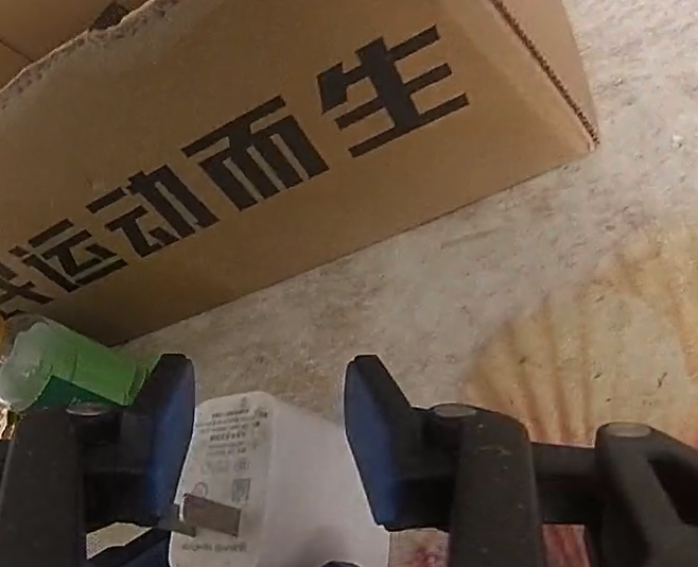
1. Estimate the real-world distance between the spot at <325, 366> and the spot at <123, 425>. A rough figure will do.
About 13 cm, straight-line.
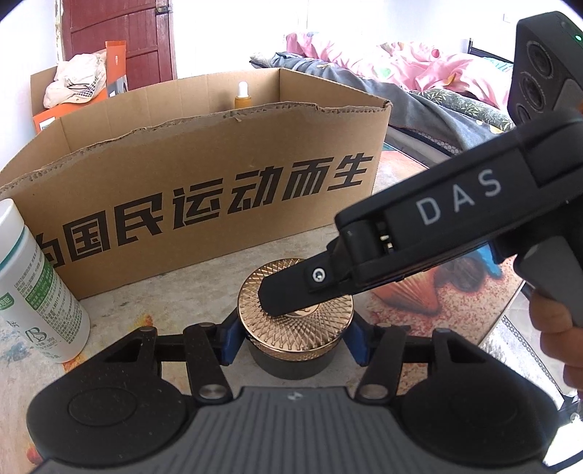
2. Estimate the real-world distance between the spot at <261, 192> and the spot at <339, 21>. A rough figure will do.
About 238 cm, straight-line.
